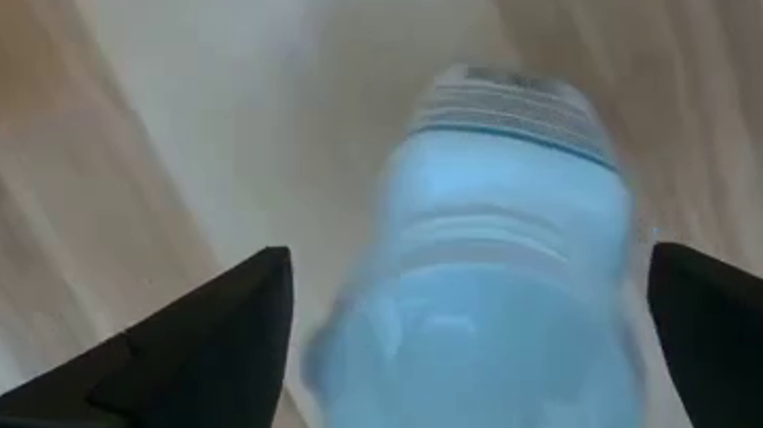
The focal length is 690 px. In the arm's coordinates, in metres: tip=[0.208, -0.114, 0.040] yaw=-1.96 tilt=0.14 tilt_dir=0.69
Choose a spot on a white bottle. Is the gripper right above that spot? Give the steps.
White bottle: pixel (483, 325)
Where the gripper would land: (470, 278)
Error right in the picture ≈ 0.003 m
Error up in the picture ≈ 0.011 m, after correcting for the viewing angle (in raw pixels, the point is below the landing spot)
Picture right, in the arm's axes = (cos(yaw), sin(yaw)) = (cos(-1.96), sin(-1.96)) = (-0.379, -0.925)
Picture up, in the arm's axes = (-sin(yaw), cos(yaw)) = (0.925, -0.379)
Move = error right × picture right + error up × picture up = 0.003 × (-0.379, -0.925) + 0.011 × (0.925, -0.379) = (0.009, -0.007) m
Target = tip + move = (0.208, -0.114) + (0.009, -0.007) = (0.217, -0.121) m
Distance to move = √(0.009² + (-0.007)²) = 0.011 m
Lined up (within 0.02 m)? 0.011 < 0.02, so yes
